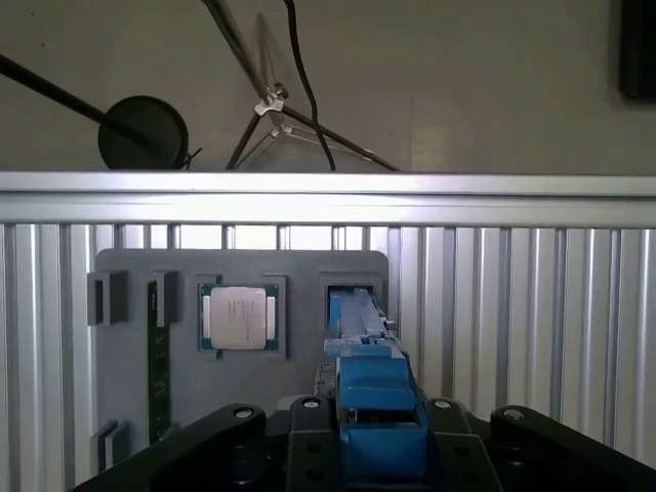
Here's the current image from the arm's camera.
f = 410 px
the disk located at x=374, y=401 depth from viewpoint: 0.110 meters
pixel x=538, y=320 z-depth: 0.292 meters
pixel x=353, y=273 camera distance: 0.280 meters
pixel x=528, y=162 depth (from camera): 1.106 meters
